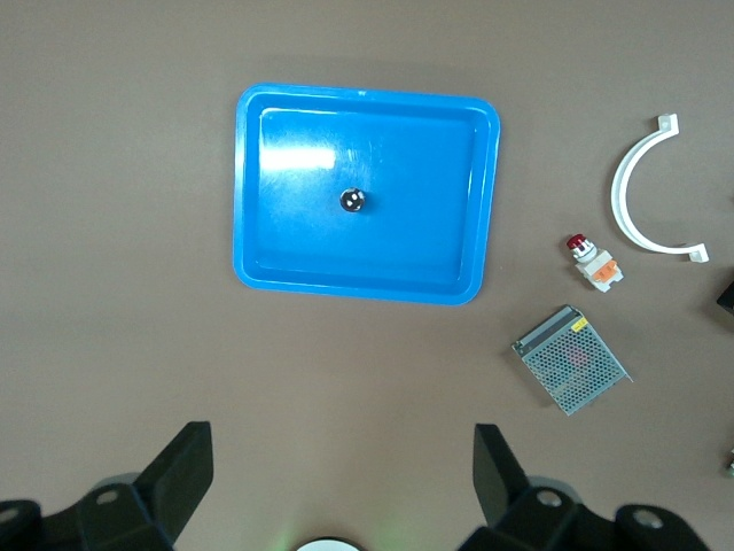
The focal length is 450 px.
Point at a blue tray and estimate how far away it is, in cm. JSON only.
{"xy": [367, 287], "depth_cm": 60.0}
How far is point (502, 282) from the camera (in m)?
0.616
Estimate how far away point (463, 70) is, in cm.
56.7
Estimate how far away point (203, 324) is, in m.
0.640
